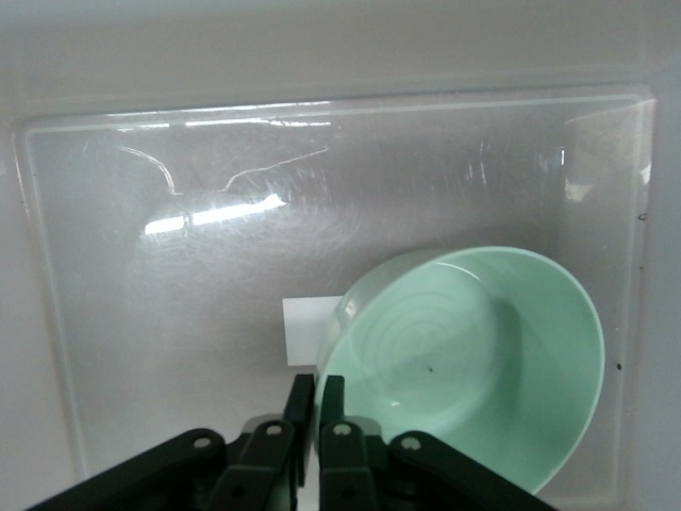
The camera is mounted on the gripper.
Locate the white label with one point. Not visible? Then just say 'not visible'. <308, 330>
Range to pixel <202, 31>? about 17.8 centimeters
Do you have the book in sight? no
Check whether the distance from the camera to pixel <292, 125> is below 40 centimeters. yes
